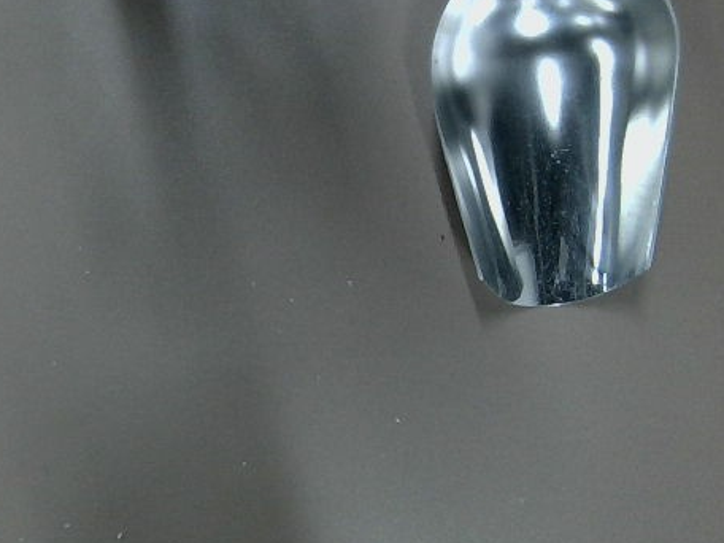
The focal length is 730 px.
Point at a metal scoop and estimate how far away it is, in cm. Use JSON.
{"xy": [554, 45], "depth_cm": 29.2}
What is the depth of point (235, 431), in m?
0.327
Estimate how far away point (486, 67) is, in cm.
29.7
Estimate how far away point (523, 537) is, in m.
0.312
